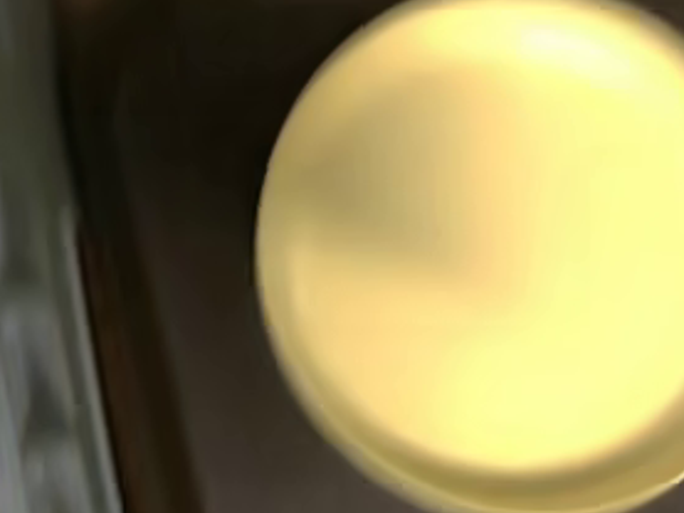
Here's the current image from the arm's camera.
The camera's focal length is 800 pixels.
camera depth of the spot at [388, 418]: 27.9 centimetres
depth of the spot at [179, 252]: 28.6 centimetres
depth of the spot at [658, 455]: 27.4 centimetres
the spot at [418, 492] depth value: 26.5 centimetres
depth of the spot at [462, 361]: 28.5 centimetres
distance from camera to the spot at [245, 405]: 27.7 centimetres
